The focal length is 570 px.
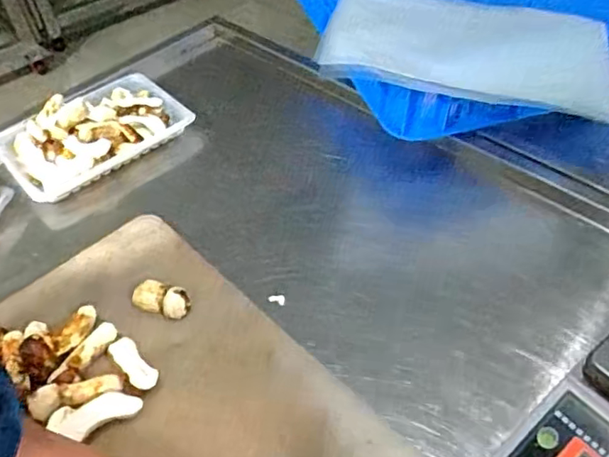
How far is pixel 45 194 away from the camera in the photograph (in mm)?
637

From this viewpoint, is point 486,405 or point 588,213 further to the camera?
point 588,213

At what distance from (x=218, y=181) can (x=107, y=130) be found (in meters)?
0.139

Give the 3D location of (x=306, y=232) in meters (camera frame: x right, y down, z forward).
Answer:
(0.002, 0.004, 0.597)

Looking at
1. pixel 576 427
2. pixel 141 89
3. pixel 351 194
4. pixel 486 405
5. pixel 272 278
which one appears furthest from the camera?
pixel 141 89

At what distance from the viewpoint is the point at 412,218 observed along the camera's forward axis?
0.607 m

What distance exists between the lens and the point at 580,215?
0.576 meters

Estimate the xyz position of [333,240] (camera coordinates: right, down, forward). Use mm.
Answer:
(31, 12, 591)

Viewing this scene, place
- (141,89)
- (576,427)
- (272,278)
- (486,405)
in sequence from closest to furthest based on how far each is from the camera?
(576,427) < (486,405) < (272,278) < (141,89)

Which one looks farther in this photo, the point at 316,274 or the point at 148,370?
the point at 316,274

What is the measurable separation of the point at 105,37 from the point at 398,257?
1.581 m

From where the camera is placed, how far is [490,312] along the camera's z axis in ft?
1.716

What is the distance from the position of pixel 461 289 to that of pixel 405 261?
0.201 feet

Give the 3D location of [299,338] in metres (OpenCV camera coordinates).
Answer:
(-0.004, 0.098, 0.506)

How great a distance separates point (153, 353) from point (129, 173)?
10.53 inches

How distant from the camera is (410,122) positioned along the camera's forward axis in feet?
2.075

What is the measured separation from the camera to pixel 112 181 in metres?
0.670

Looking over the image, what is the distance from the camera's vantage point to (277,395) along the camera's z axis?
1.527ft

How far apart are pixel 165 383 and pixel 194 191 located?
10.14 inches

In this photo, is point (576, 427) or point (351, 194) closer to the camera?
point (576, 427)

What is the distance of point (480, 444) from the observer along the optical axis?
42.9 cm

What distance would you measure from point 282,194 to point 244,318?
0.174 metres

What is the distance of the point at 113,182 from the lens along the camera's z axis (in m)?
0.670
